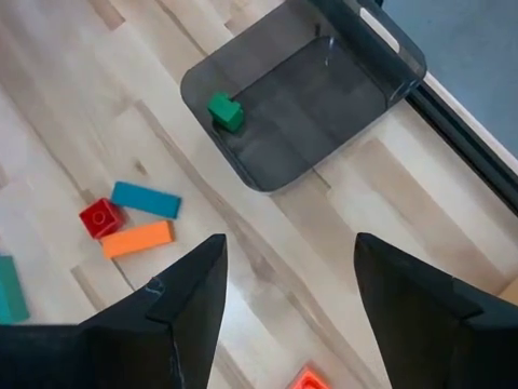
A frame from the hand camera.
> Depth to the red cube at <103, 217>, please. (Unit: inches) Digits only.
14.4
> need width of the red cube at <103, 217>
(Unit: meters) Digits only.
0.038
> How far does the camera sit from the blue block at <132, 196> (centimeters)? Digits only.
37.6
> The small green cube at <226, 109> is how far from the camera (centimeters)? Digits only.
35.9
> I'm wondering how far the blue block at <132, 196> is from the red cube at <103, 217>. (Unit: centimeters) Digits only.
3.6
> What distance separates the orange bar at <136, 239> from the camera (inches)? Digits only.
14.4
